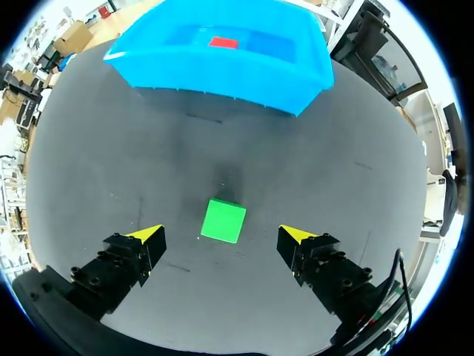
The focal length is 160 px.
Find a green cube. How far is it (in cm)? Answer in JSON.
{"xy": [224, 221], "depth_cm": 11.4}
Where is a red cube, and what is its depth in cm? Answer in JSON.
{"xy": [224, 43], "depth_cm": 13.0}
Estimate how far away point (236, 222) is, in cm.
11.4
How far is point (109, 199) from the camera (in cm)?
14.3
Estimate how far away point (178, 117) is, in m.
0.153
